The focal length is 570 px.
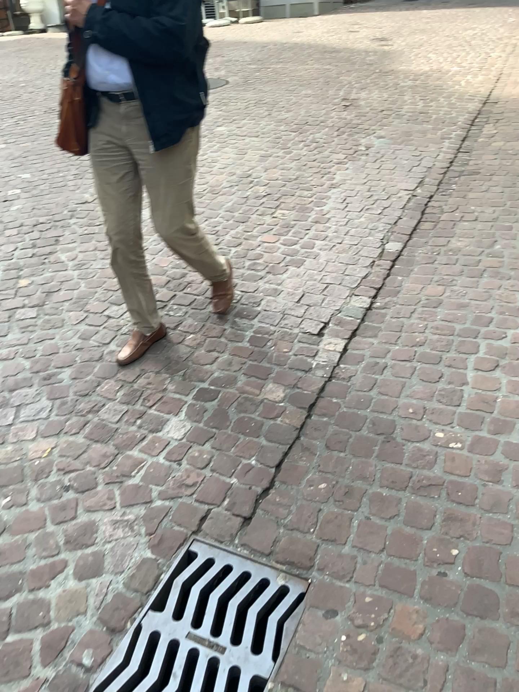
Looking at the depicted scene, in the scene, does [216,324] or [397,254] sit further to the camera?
[397,254]

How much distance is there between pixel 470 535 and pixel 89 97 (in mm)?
1891

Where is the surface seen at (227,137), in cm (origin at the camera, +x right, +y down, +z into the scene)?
(-26, -168, 482)

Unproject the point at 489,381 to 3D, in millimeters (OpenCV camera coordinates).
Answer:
(822, 152, 2045)

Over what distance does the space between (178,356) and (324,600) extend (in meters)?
1.18

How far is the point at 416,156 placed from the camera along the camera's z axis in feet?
13.6

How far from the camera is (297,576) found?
1.54m

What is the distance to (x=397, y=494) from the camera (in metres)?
1.70

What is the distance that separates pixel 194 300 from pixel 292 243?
0.74 metres

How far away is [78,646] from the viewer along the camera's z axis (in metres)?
1.41

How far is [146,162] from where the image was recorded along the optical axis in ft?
6.78

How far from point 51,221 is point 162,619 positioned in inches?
110

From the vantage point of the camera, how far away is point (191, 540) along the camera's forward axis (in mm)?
1659

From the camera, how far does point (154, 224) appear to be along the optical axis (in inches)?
87.0

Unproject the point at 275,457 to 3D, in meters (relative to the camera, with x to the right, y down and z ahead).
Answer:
(0.06, 0.39, 1.90)

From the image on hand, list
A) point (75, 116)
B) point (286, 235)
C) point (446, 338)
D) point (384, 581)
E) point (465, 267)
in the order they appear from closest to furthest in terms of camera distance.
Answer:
point (384, 581)
point (75, 116)
point (446, 338)
point (465, 267)
point (286, 235)

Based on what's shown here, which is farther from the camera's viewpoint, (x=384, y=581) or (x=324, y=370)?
(x=324, y=370)

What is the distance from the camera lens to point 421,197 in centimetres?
356

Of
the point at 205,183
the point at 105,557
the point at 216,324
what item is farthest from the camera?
the point at 205,183

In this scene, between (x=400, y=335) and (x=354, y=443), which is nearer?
(x=354, y=443)

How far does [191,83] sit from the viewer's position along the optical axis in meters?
1.94

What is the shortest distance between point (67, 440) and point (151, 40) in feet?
4.46

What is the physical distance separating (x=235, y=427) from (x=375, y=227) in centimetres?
174
